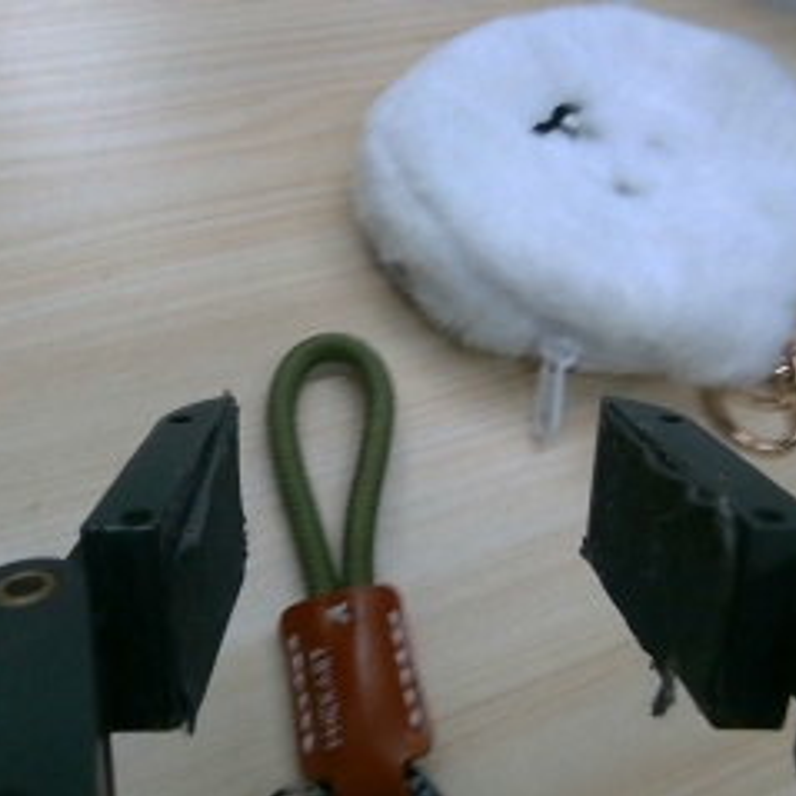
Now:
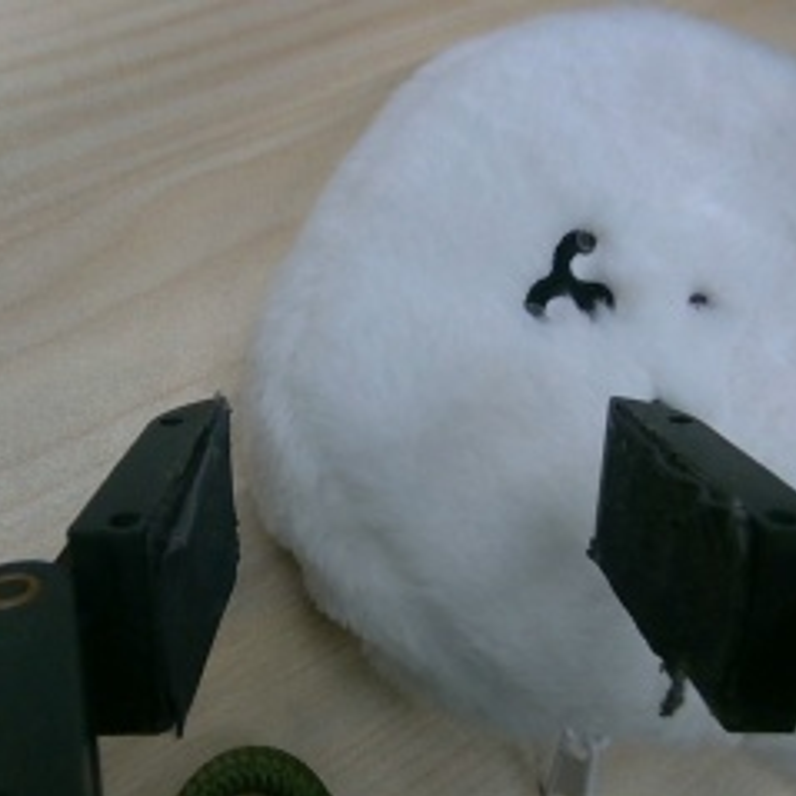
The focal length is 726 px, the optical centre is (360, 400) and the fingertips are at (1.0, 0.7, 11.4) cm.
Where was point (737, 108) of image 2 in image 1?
[681, 53]
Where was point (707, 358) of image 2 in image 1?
[657, 168]
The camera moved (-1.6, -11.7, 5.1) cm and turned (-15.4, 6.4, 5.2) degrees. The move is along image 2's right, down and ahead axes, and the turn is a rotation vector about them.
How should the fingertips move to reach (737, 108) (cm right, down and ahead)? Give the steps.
Match in image 1: (681, 53)
Lens distortion: small
Without the rotation = (681, 53) rotated by (15.4, -6.4, -5.2) degrees = (593, -236)
Disparity in y = -236 - 108 = -344 px
Pixels from centre = -236 - 400 = -636 px
Depth = (focal length * move down - pixels from centre * move ahead) / disparity = (726 * (-11.7) - (-636) * 5.1) / (-344) = (-8494.2 - (-3243.6)) / (-344) = -5250.6 / (-344) = 15.3 cm
Right of the camera = (x - centre x) * depth / focal length = (737 - 360) * 15.3 / 726 = 7.9 cm
Down from the camera = (y - centre y) * depth / focal length = (108 - 400) * 15.3 / 726 = -6.2 cm
From the fingertips = (right, down, depth) - fingertips = (7.9, -6.2, 15.3) - (1.0, 0.7, 11.4) = (6.9, -6.9, 3.9) cm
Is that point where the fingertips would close? no
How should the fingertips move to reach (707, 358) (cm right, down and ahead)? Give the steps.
Match in image 1: (657, 168)
Lens distortion: small
Without the rotation = (657, 168) rotated by (15.4, -6.4, -5.2) degrees = (566, -85)
Disparity in y = -85 - 358 = -443 px
Pixels from centre = -85 - 400 = -485 px
Depth = (focal length * move down - pixels from centre * move ahead) / disparity = (726 * (-11.7) - (-485) * 5.1) / (-443) = (-8494.2 - (-2473.5)) / (-443) = -6020.7 / (-443) = 13.6 cm
Right of the camera = (x - centre x) * depth / focal length = (707 - 360) * 13.6 / 726 = 6.5 cm
Down from the camera = (y - centre y) * depth / focal length = (358 - 400) * 13.6 / 726 = -0.8 cm
From the fingertips = (right, down, depth) - fingertips = (6.5, -0.8, 13.6) - (1.0, 0.7, 11.4) = (5.5, -1.5, 2.2) cm
Is that point where the fingertips would close? no
